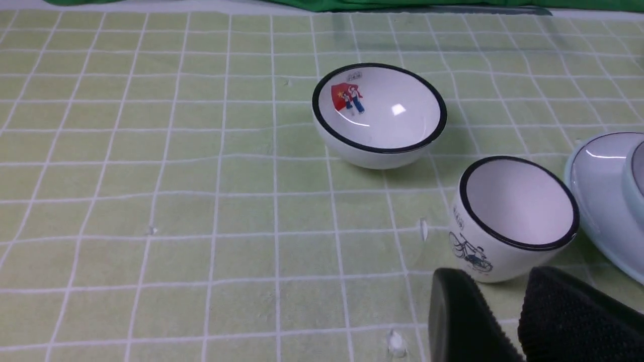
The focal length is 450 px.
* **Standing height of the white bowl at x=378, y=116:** 5.1 centimeters.
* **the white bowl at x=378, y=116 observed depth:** 42.1 centimeters.
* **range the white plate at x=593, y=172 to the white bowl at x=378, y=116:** 18.7 centimeters.
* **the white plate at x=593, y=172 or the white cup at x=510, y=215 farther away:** The white plate.
